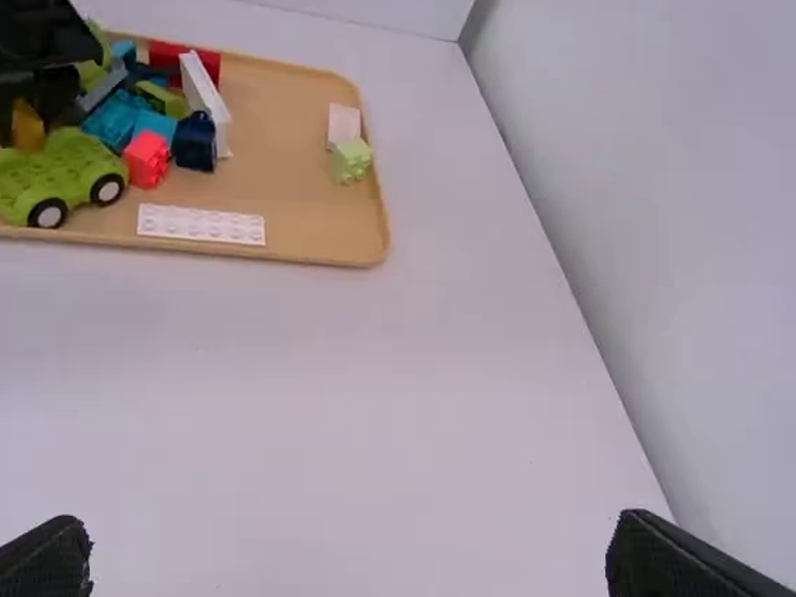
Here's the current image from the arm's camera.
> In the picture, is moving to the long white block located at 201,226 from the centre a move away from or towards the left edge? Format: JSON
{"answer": "towards"}
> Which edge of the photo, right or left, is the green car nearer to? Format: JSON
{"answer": "left"}
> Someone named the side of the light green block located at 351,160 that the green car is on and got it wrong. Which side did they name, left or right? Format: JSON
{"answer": "right"}
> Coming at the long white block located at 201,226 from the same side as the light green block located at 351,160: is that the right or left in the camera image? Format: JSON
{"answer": "right"}
